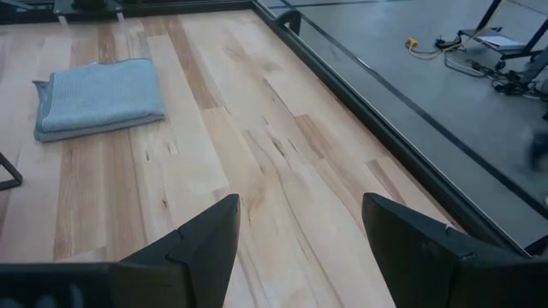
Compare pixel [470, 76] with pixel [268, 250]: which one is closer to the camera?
pixel [268, 250]
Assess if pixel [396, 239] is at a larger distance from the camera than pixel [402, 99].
no
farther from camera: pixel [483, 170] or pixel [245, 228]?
pixel [483, 170]
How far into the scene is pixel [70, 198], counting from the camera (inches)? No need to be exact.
approximately 12 inches
